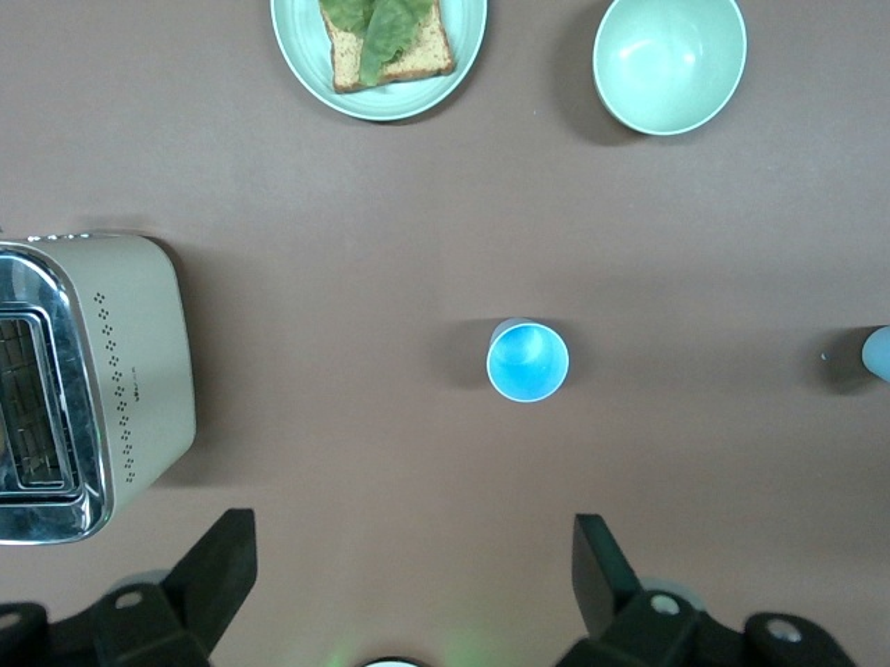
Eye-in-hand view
### If you rotated the image a full 360 degrees, which side of the toaster would the paler blue cup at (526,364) be on, left or right?
1. left
2. right
2.

### Horizontally speaking, is the toaster between the paler blue cup and the left edge of the image?
1. yes
2. no
1.

